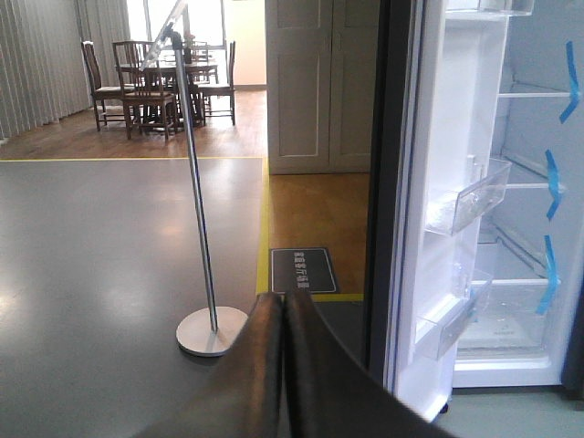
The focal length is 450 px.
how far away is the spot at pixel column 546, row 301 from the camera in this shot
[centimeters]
Around 118.3 cm.
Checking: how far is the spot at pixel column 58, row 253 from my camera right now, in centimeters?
That's 241.9 cm.
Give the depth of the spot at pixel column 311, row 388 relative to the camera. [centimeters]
Its depth is about 7.3 cm.
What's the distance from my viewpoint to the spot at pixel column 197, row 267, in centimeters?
It's about 220.5 cm away.
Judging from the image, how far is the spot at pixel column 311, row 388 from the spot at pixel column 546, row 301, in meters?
About 1.326 m, straight-line.
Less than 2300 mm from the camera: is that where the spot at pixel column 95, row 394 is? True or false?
True.
